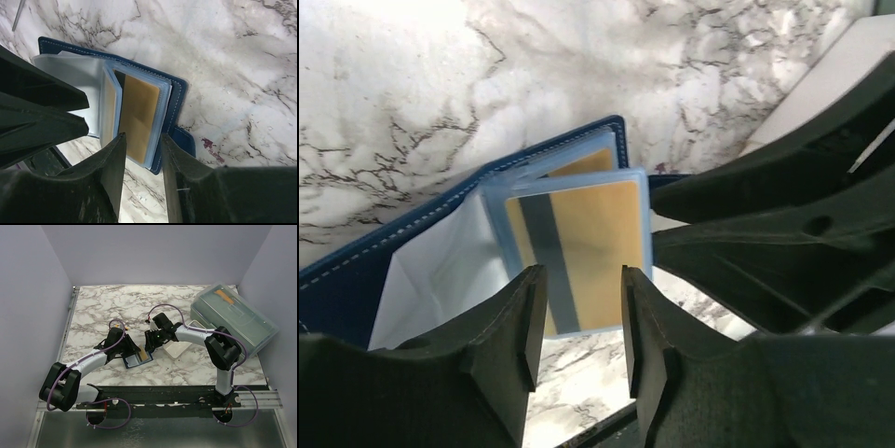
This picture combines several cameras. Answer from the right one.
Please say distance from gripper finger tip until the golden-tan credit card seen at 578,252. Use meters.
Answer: 0.016 m, roughly.
